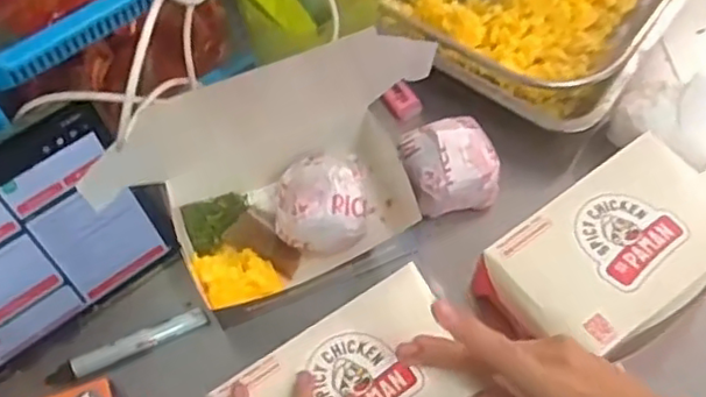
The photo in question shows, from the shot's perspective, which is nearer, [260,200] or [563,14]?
[260,200]

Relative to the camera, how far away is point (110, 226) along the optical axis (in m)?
0.560

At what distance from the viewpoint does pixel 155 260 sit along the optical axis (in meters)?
0.587

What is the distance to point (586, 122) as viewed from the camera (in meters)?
0.620

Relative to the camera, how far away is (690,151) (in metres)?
0.558

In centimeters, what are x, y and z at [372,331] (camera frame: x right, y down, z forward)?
(1.3, 9.1, 49.4)

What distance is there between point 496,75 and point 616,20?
14.8cm

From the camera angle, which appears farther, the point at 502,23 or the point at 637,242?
the point at 502,23

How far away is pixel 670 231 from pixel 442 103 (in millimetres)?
230

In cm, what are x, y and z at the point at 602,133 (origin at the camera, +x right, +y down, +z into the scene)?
(21.3, -5.6, 61.4)

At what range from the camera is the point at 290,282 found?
0.586 metres

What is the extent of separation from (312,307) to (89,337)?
0.180 metres

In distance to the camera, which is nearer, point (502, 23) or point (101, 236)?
point (101, 236)

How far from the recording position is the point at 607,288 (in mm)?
495

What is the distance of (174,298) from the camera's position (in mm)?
590

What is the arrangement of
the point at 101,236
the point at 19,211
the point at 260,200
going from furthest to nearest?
1. the point at 260,200
2. the point at 101,236
3. the point at 19,211

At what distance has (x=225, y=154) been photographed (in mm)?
601

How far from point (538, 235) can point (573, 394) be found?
0.145 metres

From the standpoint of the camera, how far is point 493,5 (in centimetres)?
70.9

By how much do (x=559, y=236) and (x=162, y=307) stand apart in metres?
0.319

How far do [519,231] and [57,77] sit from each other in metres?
0.426

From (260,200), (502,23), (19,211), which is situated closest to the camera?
(19,211)

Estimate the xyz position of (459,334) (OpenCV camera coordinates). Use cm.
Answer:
(5.8, 7.4, 39.2)
